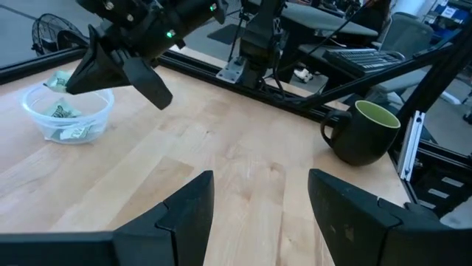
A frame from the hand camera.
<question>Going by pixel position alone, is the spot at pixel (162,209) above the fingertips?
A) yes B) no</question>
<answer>B</answer>
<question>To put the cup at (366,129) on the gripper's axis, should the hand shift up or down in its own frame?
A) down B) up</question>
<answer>A</answer>
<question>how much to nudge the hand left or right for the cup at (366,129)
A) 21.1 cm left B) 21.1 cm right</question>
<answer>B</answer>
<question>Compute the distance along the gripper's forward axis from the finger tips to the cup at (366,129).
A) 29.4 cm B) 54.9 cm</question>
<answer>A</answer>
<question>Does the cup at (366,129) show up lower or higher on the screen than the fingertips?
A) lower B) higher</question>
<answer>B</answer>
